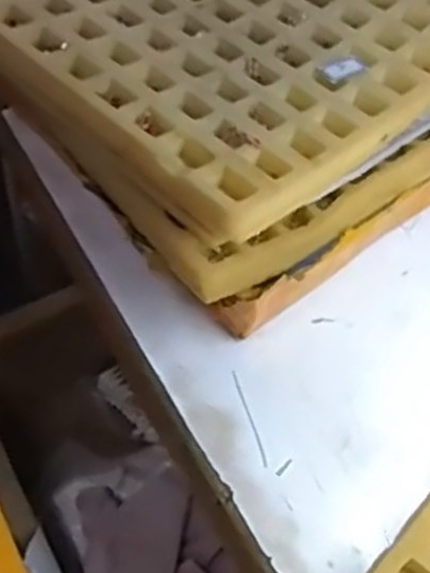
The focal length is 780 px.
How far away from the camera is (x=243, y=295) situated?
13.89 inches

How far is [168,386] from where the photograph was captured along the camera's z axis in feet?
1.209

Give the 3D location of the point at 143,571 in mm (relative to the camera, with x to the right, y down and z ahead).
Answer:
(-36, 145, 406)

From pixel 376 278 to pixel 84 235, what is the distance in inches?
6.16

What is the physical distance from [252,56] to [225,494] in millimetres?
219

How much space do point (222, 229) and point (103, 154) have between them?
0.248 feet

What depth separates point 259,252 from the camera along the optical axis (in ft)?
1.160

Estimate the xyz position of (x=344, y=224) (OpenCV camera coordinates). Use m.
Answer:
(0.064, -0.031, 0.379)

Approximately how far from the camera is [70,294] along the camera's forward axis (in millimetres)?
484

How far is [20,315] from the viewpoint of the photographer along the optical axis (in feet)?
1.567

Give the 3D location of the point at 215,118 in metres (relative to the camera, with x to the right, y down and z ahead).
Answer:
(0.000, -0.079, 0.358)

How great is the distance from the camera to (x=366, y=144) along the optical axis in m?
0.370

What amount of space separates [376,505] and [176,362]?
0.112 metres

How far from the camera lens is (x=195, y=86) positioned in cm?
37.3

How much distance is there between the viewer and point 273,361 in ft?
1.241

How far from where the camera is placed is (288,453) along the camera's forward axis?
1.156 feet

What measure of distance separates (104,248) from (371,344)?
0.146 meters
